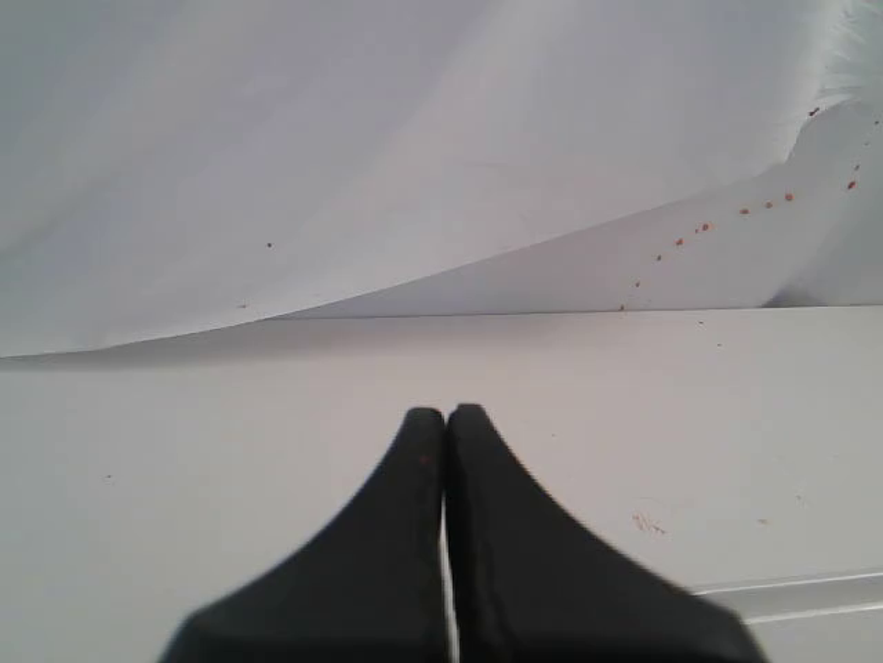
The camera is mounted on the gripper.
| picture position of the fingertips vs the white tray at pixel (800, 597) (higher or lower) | higher |
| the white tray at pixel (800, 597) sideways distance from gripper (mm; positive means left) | -198 |
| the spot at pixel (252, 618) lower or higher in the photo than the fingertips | lower |
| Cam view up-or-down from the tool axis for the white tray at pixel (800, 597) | down |
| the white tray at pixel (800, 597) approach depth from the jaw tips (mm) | 196 |
